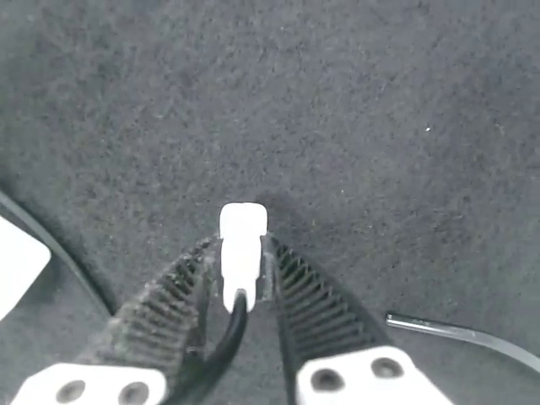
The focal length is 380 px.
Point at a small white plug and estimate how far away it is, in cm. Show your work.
Location: (242, 239)
Edges: (243, 202), (243, 289)
Size in pixels = 289 - 202 = 87 px
Actual size ~ 3.0 cm
Distance from the camera = focal length * actual size / size in pixels = 380 * 3.0 / 87 = 13.1 cm
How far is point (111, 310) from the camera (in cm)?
13.9
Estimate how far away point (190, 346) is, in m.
0.086
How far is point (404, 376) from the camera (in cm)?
7.5
